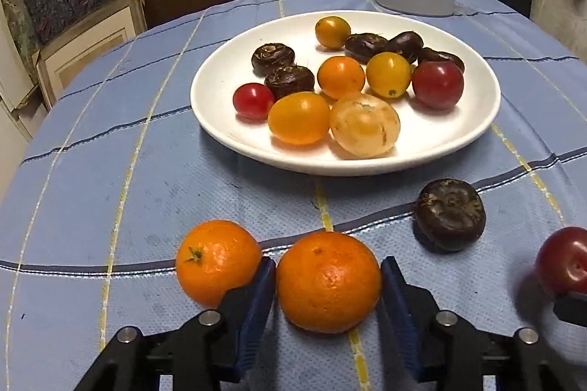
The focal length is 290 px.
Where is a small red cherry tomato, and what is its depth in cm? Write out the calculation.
Position in the image: (252, 100)
Edges: (244, 118), (260, 83)
Apparent size = √((260 − 244)² + (118 − 83)²) = 38 px
Real size ≈ 2.7 cm
Distance = focal length × real size ÷ apparent size = 290 × 2.7 ÷ 38 = 20.6 cm
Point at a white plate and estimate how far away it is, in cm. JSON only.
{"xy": [429, 135], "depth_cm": 19.0}
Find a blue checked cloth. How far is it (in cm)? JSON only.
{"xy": [121, 171], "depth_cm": 20.4}
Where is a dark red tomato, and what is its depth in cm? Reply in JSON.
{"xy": [437, 81], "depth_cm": 18.1}
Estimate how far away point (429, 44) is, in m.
0.26
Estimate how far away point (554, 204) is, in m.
0.15
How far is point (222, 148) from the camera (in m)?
0.21
